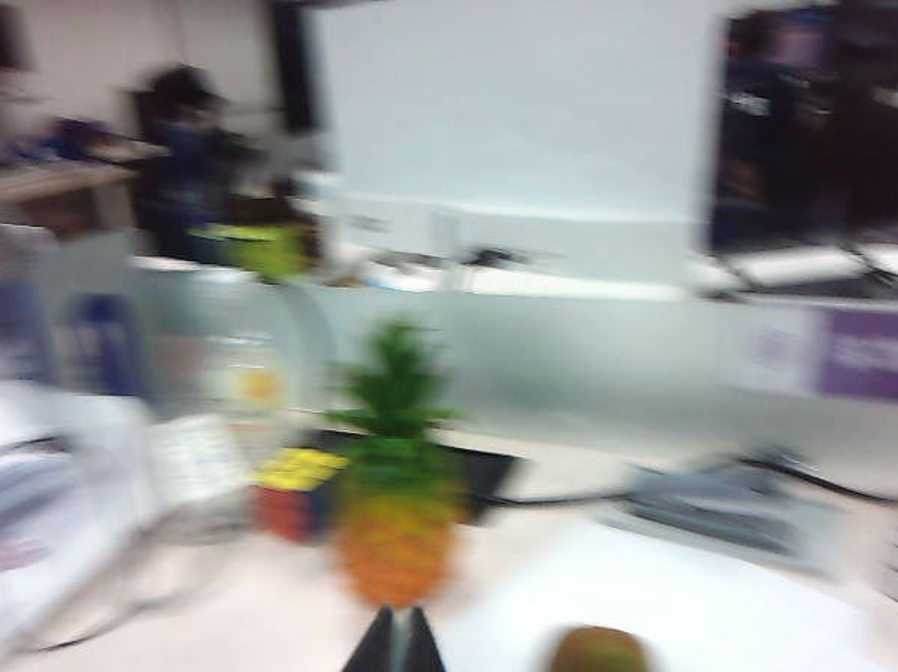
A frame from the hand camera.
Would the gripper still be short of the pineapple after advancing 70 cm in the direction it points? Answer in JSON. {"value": false}
